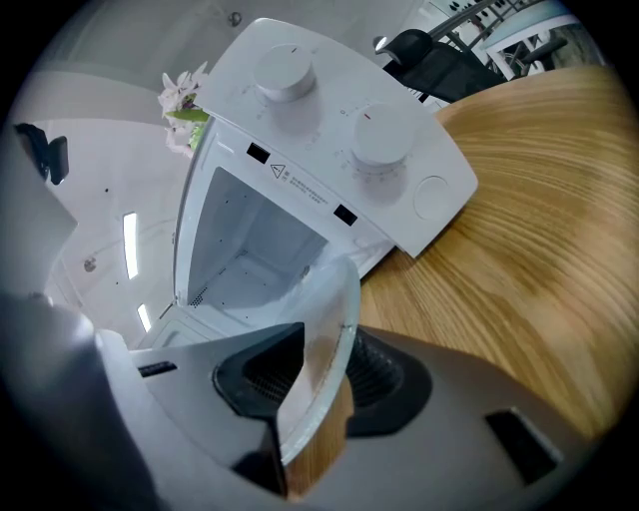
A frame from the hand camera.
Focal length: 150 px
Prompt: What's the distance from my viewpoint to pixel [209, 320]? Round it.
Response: 0.24 metres

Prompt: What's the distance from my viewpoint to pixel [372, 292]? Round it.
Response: 0.17 metres

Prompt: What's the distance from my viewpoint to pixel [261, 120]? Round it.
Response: 0.08 metres

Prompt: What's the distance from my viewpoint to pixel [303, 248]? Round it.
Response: 0.43 metres

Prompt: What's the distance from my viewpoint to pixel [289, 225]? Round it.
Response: 0.40 metres

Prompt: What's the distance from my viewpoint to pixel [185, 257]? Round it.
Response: 0.17 metres

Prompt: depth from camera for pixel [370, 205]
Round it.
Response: 0.10 metres

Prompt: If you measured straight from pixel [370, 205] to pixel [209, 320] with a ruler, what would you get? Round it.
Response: 0.34 metres

